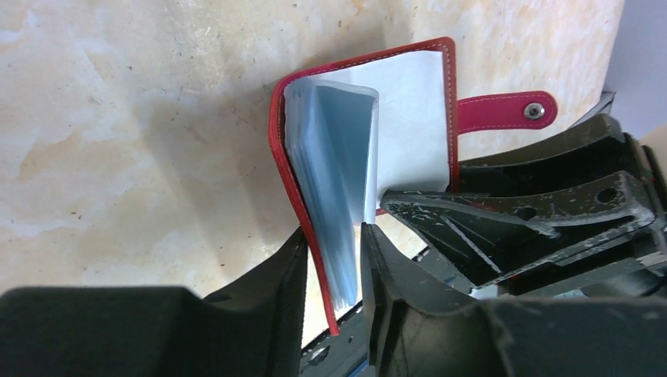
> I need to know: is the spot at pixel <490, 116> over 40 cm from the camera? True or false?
False
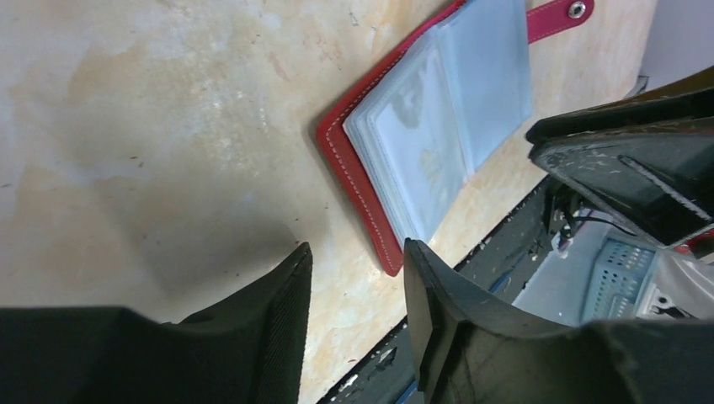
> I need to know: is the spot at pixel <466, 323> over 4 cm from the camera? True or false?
True
